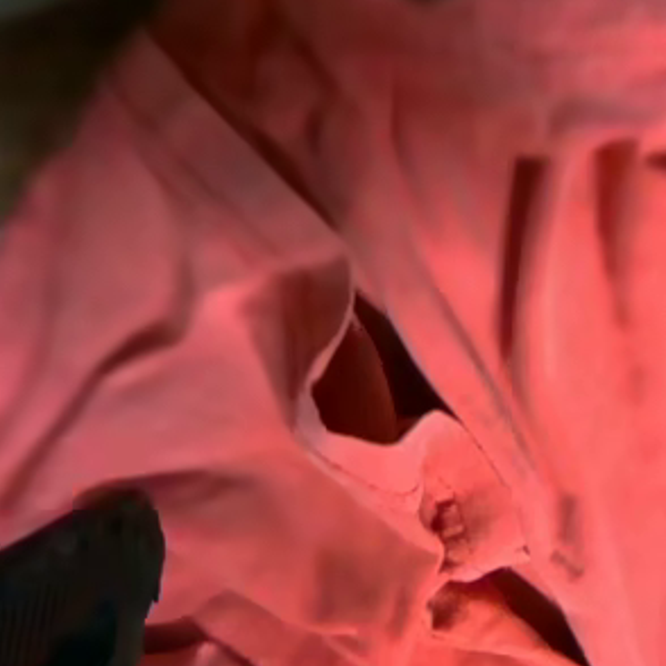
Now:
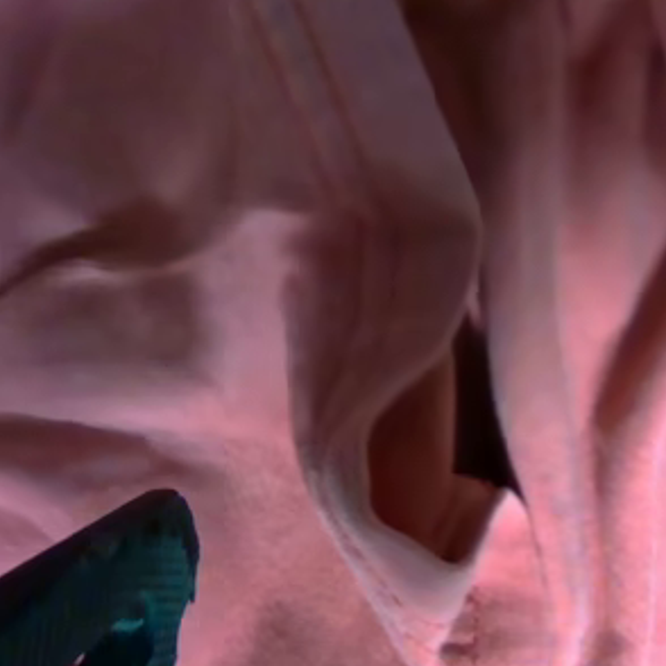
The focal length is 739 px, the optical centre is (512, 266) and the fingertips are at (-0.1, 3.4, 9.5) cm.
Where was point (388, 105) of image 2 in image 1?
[263, 201]
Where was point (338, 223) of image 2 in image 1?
[265, 284]
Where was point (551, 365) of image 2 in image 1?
[450, 328]
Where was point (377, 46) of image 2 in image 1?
[245, 172]
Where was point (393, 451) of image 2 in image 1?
[338, 403]
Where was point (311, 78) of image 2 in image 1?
[212, 203]
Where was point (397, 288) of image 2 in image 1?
[310, 309]
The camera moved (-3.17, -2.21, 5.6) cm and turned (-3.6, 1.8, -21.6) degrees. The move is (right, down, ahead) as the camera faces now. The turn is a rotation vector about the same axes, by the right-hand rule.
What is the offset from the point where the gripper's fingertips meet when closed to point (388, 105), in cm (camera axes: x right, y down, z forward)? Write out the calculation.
Match in image 1: (263, 201)
Lens distortion: small
Without the rotation = (263, 201) rotated by (3.6, -1.8, 21.6) degrees = (286, 60)
Disparity in x = 286 - 388 = -102 px
Pixels from centre = 286 - 512 = -226 px
Depth = (focal length × move right - pixels from centre × move ahead) / disparity = (739 × (-3.17) - (-226) × 5.6) / (-102) = (-2342.63 - (-1265.6)) / (-102) = -1077.03 / (-102) = 10.6 cm
Right of the camera = (x - centre x) × depth / focal length = (388 - 512) × 10.6 / 739 = -1.8 cm
Down from the camera = (y - centre y) × depth / focal length = (105 - 266) × 10.6 / 739 = -2.3 cm
From the fingertips = (right, down, depth) - fingertips = (-1.8, -2.3, 10.6) - (-0.1, 3.4, 9.5) = (-1.7, -5.7, 1.1) cm
Is that point where the fingertips would close? no
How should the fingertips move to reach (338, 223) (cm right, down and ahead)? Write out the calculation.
Match in image 1: (265, 284)
Lens distortion: small
Without the rotation = (265, 284) rotated by (3.6, -1.8, 21.6) degrees = (258, 141)
Disparity in y = 141 - 223 = -82 px
Pixels from centre = 141 - 266 = -125 px
Depth = (focal length × move down - pixels from centre × move ahead) / disparity = (739 × (-2.21) - (-125) × 5.6) / (-82) = (-1633.19 - (-700)) / (-82) = -933.19 / (-82) = 11.4 cm
Right of the camera = (x - centre x) × depth / focal length = (338 - 512) × 11.4 / 739 = -2.7 cm
Down from the camera = (y - centre y) × depth / focal length = (223 - 266) × 11.4 / 739 = -0.7 cm
From the fingertips = (right, down, depth) - fingertips = (-2.7, -0.7, 11.4) - (-0.1, 3.4, 9.5) = (-2.6, -4.1, 1.9) cm
Is that point where the fingertips would close? no
